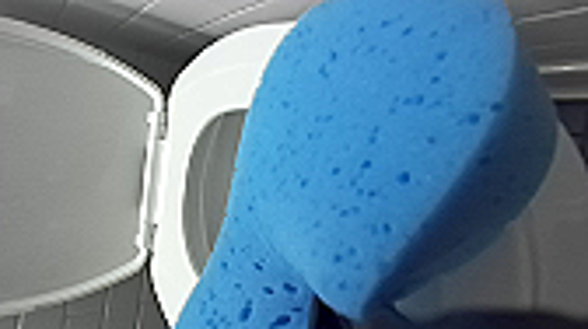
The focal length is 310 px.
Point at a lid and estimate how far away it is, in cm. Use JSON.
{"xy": [78, 103], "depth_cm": 41.9}
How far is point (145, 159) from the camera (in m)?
0.462
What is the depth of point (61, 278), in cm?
41.7
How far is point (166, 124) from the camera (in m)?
0.458
